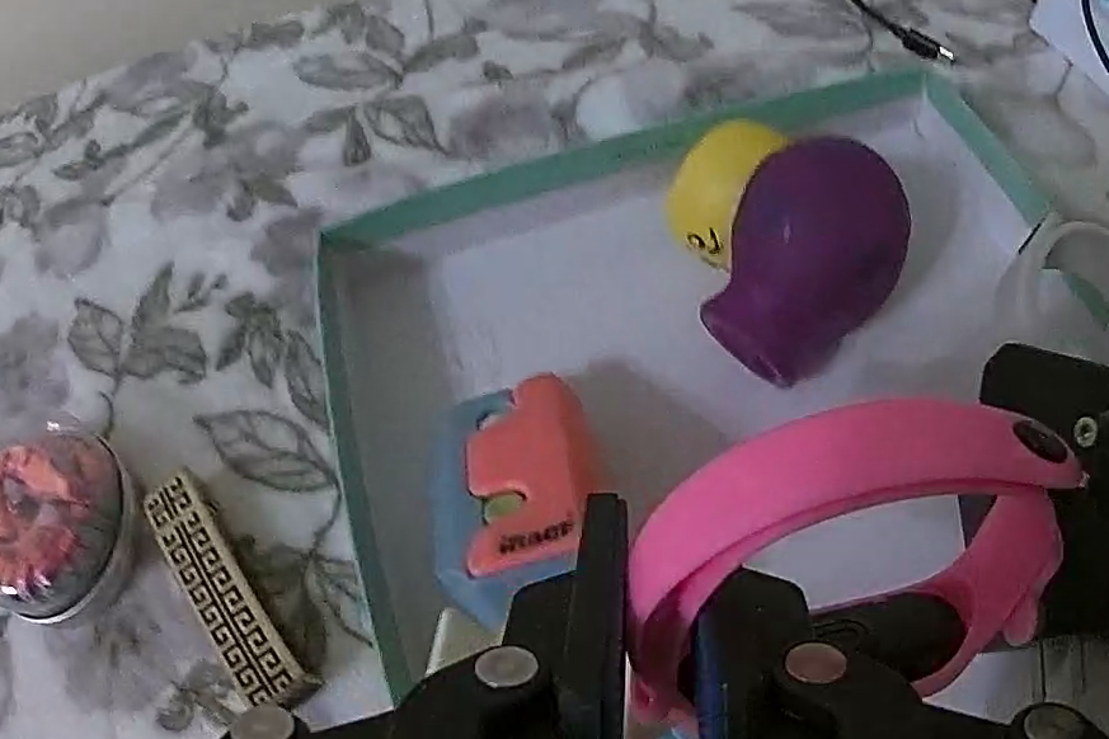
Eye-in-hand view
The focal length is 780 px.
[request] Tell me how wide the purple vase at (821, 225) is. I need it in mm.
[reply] 49 mm
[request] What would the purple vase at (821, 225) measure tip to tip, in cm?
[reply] 6.9 cm
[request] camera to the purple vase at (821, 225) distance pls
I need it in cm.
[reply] 20.1 cm
